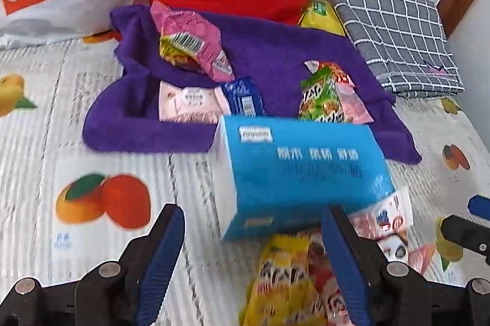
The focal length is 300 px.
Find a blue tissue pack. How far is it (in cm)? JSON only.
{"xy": [276, 170], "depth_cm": 22.4}
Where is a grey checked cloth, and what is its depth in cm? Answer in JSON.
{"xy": [396, 31], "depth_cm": 52.3}
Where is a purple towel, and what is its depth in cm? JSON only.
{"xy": [270, 53], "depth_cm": 42.0}
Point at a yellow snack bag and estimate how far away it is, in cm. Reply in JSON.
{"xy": [320, 15], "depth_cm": 46.5}
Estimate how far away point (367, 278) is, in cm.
7.1
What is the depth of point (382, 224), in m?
0.23
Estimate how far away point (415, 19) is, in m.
0.56
